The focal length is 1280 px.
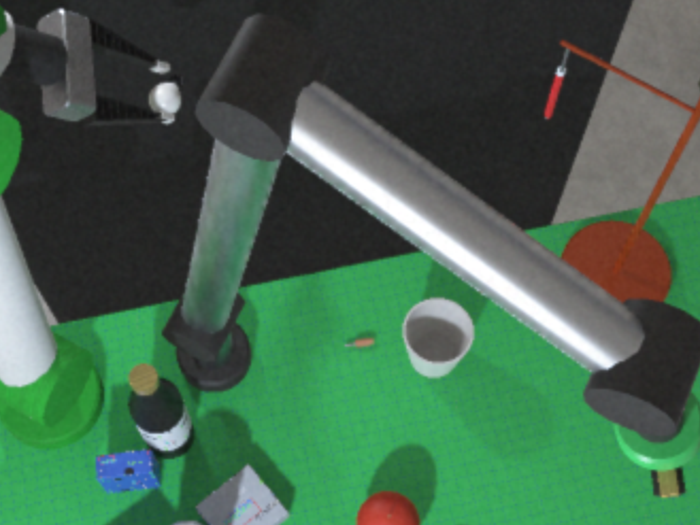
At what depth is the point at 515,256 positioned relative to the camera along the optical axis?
35.06 inches

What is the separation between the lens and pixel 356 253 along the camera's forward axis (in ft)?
8.008

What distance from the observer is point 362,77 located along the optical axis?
6.060 ft

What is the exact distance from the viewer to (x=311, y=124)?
34.27 inches

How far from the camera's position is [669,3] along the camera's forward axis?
2.822 meters

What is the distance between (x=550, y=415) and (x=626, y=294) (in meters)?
0.185

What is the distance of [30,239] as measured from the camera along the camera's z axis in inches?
82.02

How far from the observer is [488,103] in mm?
2002

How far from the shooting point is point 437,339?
5.230 feet

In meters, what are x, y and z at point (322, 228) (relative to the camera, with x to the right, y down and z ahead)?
(-0.050, -0.061, 2.298)

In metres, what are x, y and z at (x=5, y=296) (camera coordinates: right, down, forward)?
(-0.330, 0.033, 1.218)

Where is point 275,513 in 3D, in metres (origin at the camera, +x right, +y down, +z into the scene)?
(-0.087, 0.292, 1.484)

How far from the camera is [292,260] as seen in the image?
2.401 metres
